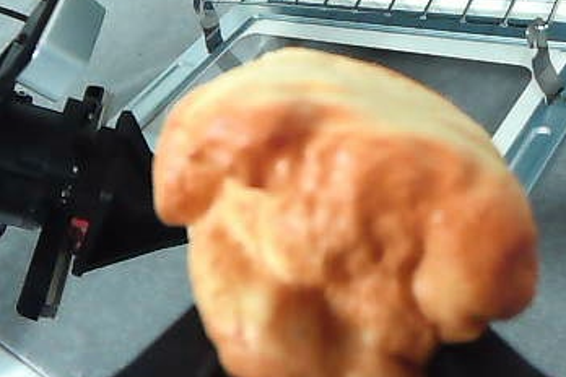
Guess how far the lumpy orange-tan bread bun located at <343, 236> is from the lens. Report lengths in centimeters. 8
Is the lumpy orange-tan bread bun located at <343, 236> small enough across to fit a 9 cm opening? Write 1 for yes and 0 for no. 1
